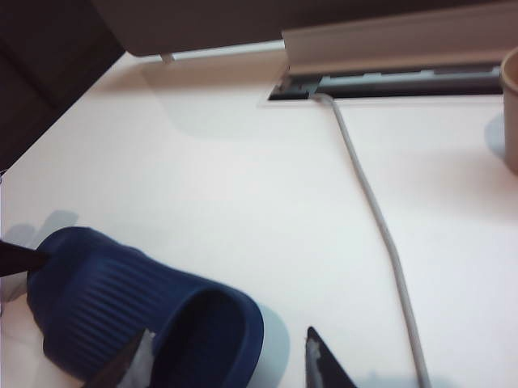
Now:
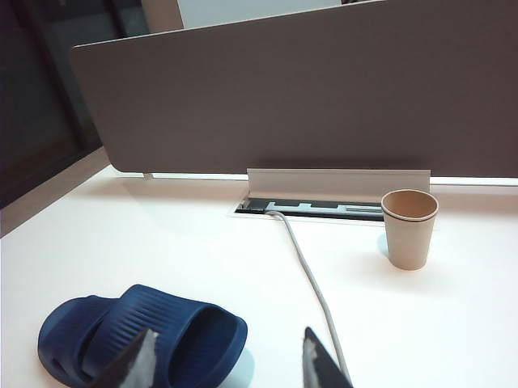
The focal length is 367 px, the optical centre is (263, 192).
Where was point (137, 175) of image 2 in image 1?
[155, 58]
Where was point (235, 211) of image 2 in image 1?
[269, 98]
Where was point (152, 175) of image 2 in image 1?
[172, 57]
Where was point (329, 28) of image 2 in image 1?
out of view
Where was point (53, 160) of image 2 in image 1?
[104, 46]
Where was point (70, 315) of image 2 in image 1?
[62, 267]
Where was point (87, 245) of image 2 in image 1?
[102, 158]
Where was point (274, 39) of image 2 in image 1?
out of view
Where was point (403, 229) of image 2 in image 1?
out of view
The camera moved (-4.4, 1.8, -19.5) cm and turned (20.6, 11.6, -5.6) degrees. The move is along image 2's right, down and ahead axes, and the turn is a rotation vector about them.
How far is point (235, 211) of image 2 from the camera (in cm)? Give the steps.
Match in image 1: (269, 98)
Lens distortion: small
With the camera's turn undone = (269, 98) rotated by (-20.6, -11.6, 5.6) degrees = (197, 229)
Disparity in x = 197 - 235 = -38 px
Pixels from centre = 197 - 263 = -66 px
Depth = (focal length * move right - pixels from centre * move ahead) / disparity = (367 * (-4.4) - (-66) * (-19.5)) / (-38) = (-1614.8 - 1287) / (-38) = -2901.8 / (-38) = 76.4 cm
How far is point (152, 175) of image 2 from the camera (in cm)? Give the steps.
Match in image 1: (172, 57)
Lens distortion: small
With the camera's turn undone = (172, 57) rotated by (-20.6, -11.6, 5.6) degrees = (104, 179)
Disparity in x = 104 - 152 = -48 px
Pixels from centre = 104 - 263 = -159 px
Depth = (focal length * move right - pixels from centre * move ahead) / disparity = (367 * (-4.4) - (-159) * (-19.5)) / (-48) = (-1614.8 - 3100.5) / (-48) = -4715.3 / (-48) = 98.2 cm
